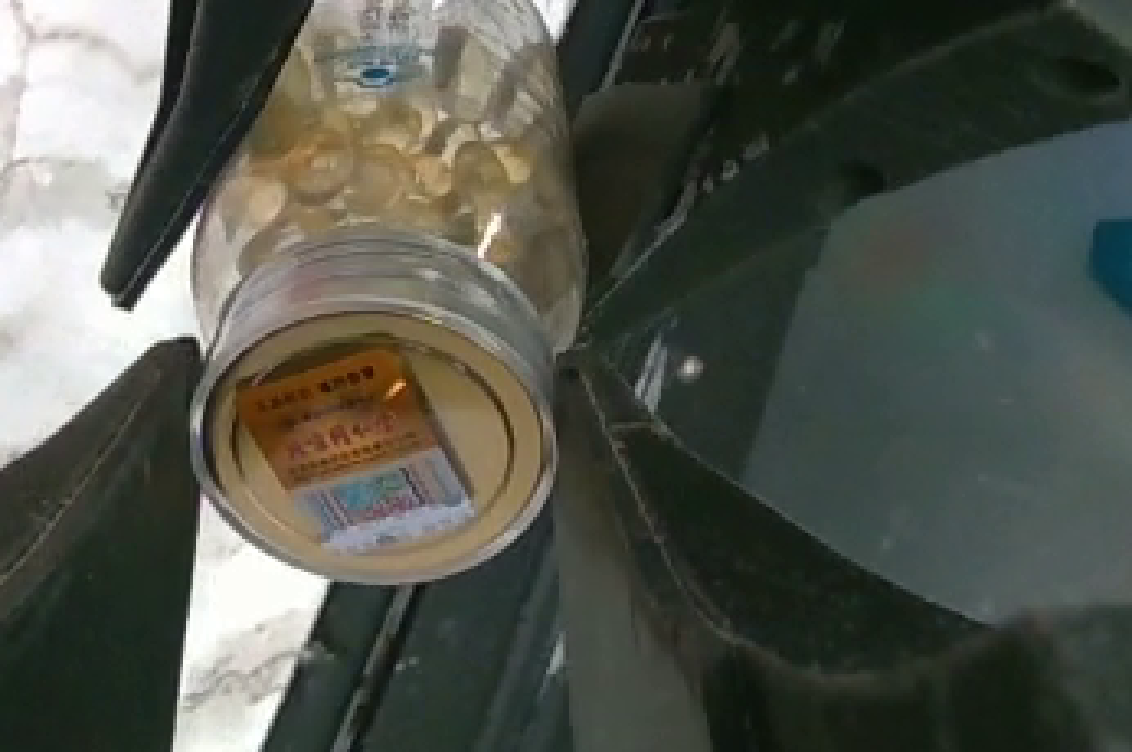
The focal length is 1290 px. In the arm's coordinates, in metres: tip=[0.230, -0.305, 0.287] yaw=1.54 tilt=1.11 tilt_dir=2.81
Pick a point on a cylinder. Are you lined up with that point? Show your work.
Cylinder: at (394, 243)
Spot straight below the gripper: (379, 379)
Error right in the picture ≈ -0.004 m
Error up in the picture ≈ 0.015 m
Picture right, in the arm's axes = (cos(yaw), sin(yaw)) = (cos(1.54), sin(1.54)) = (0.031, 1.000)
Picture up, in the arm's axes = (-sin(yaw), cos(yaw)) = (-1.000, 0.031)
Move = error right × picture right + error up × picture up = -0.004 × (0.031, 1.000) + 0.015 × (-1.000, 0.031) = (-0.015, -0.004) m
New position = tip + move = (0.230, -0.305) + (-0.015, -0.004) = (0.215, -0.309) m
Length of the move = √((-0.015)² + (-0.004)²) = 0.016 m
Lined up (within 0.02 m)? 0.016 < 0.02, so yes
